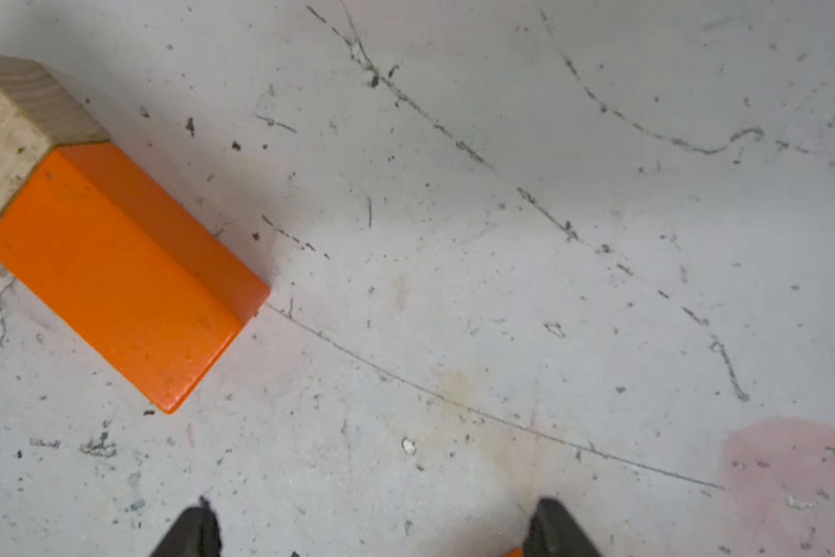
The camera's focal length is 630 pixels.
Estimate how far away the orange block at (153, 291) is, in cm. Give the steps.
Actual span ≈ 5.9 cm
Opposite edges: (29, 178), (221, 353)
Span in pixels = sqrt((221 - 29)^2 + (353 - 178)^2) = 260 px
Depth = focal length * actual span / span in pixels = 630 * 5.9 / 260 = 14.3 cm
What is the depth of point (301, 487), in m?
0.18
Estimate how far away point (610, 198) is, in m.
0.17
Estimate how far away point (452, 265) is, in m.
0.17
